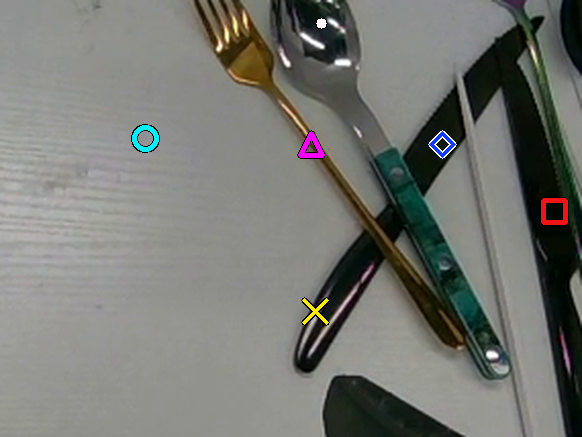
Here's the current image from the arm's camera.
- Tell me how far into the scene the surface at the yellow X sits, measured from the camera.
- 365 mm
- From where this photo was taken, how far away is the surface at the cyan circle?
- 368 mm
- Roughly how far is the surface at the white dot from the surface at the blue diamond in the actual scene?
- 81 mm
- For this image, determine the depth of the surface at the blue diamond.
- 402 mm
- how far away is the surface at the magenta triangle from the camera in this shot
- 383 mm
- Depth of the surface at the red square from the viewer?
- 407 mm
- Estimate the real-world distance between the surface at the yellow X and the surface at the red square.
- 127 mm
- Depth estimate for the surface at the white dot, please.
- 380 mm
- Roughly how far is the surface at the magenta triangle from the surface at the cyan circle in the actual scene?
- 77 mm
